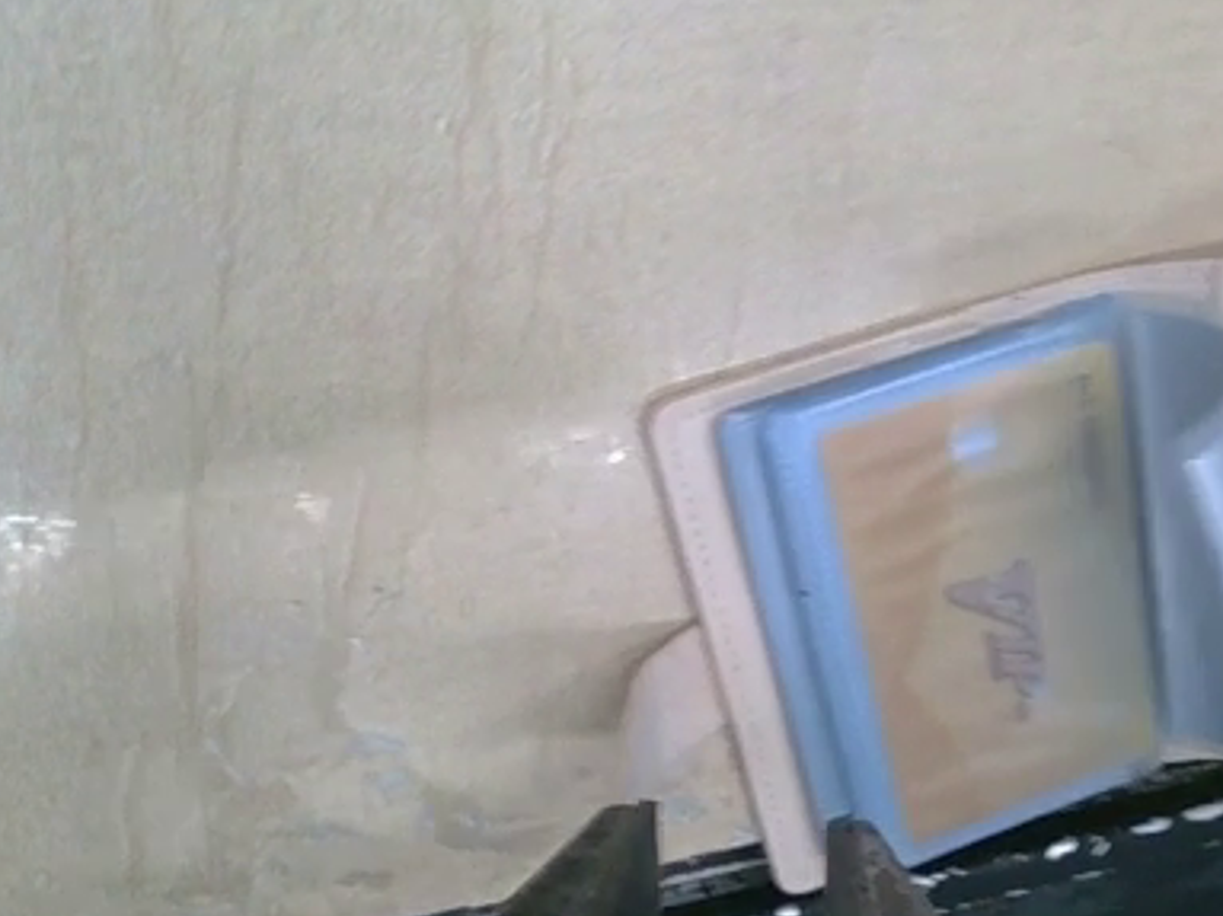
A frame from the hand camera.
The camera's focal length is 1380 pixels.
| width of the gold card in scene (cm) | 6 |
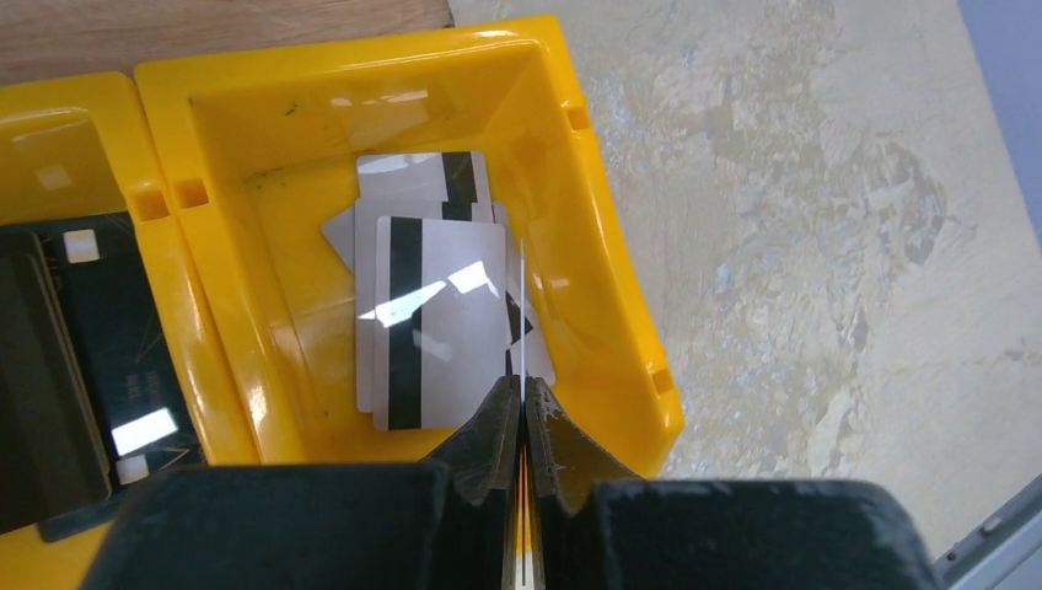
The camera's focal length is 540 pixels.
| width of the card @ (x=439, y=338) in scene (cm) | 5 |
